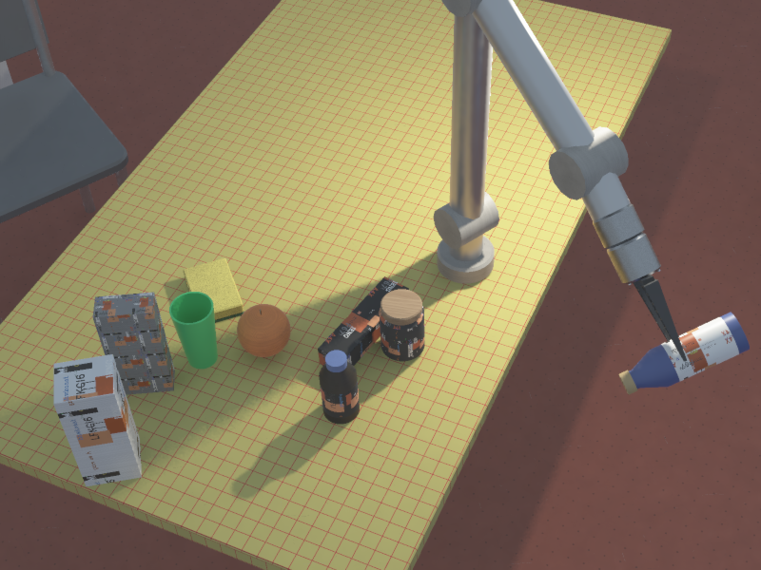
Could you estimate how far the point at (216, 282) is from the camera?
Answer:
Looks like 1.92 meters.
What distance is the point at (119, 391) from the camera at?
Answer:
It's 1.61 meters away.
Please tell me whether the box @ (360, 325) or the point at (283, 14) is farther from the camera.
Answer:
My answer is the point at (283, 14).
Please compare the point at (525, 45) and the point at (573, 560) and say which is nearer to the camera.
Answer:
That would be the point at (525, 45).
